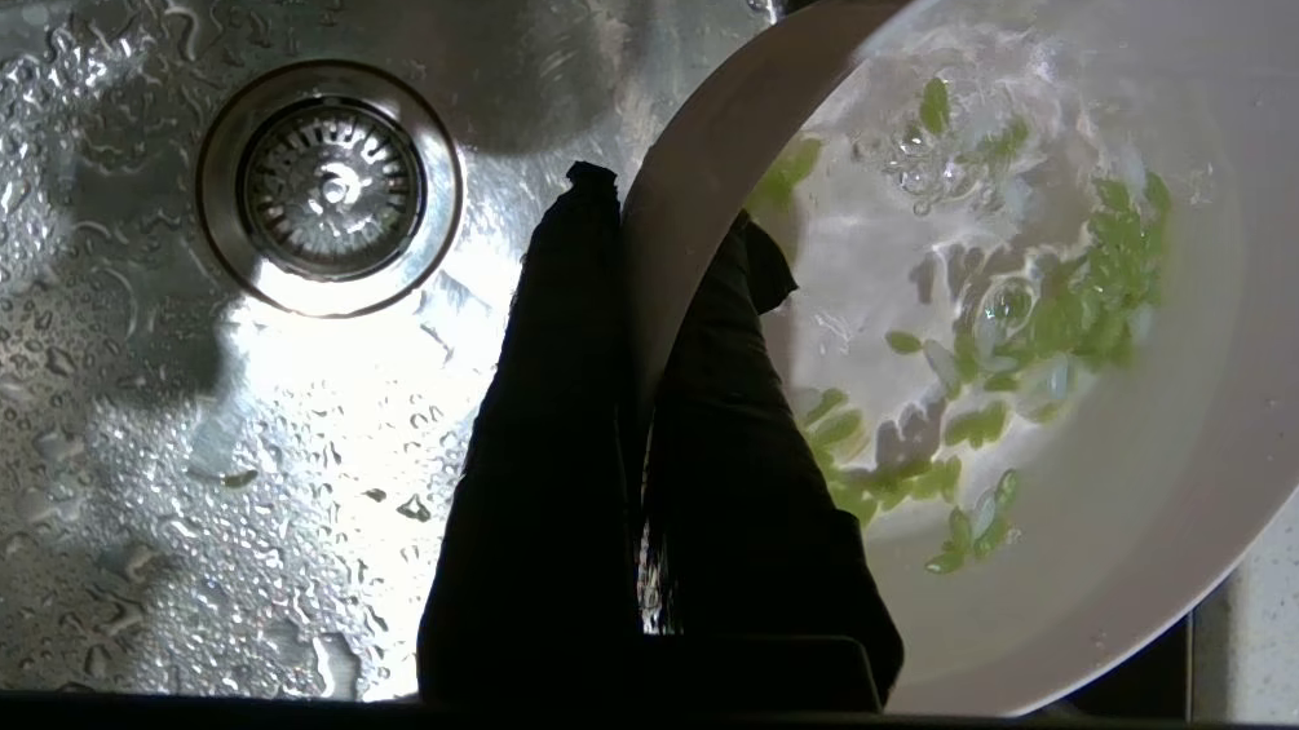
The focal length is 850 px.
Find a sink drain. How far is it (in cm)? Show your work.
Location: (330, 172)
Edge pixels: (199, 189), (459, 189)
Span in pixels = 459 − 199 = 260 px
Physical span ≈ 11.4 cm
Depth = focal length × physical span / span in pixels = 850 × 11.4 / 260 = 37.3 cm
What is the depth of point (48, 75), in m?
0.33
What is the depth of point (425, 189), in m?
0.39
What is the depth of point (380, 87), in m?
0.37
